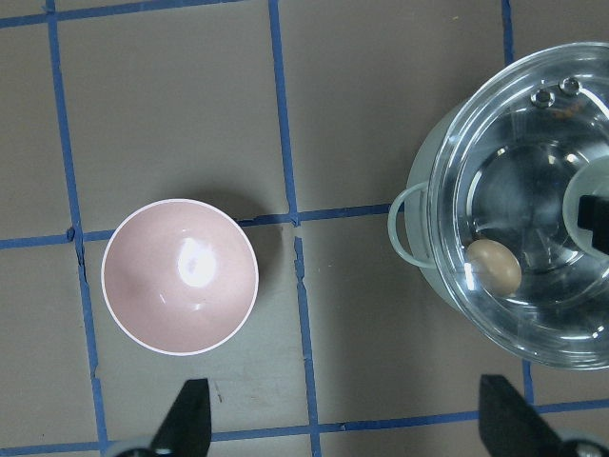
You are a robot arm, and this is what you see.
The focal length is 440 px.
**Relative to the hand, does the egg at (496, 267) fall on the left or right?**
right

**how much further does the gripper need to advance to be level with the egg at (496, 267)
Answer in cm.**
About 23.6 centimetres.

